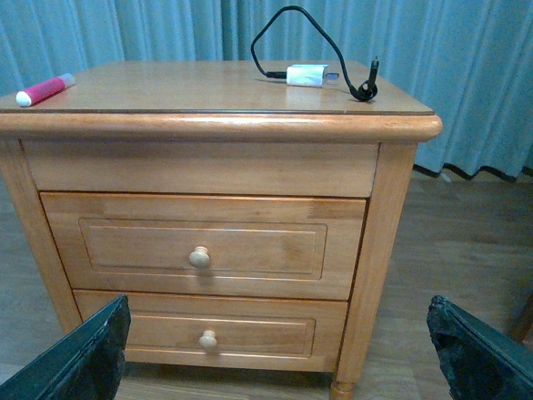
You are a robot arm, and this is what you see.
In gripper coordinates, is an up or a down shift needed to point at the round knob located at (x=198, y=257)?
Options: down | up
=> down
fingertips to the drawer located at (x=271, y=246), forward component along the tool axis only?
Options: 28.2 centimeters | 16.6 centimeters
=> 28.2 centimeters
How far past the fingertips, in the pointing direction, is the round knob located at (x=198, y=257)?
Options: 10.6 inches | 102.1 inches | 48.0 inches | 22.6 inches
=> 10.6 inches
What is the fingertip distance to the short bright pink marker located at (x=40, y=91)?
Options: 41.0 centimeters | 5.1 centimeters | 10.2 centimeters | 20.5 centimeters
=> 41.0 centimeters
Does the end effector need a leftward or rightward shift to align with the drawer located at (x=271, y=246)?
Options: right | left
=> right
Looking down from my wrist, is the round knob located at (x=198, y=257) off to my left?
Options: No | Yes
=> Yes
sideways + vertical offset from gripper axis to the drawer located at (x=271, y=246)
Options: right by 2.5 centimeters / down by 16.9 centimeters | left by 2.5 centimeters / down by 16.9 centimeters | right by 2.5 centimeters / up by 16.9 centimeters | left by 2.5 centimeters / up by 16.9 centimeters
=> right by 2.5 centimeters / down by 16.9 centimeters
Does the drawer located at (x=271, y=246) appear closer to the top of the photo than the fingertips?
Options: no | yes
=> yes
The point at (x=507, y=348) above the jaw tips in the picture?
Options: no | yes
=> no
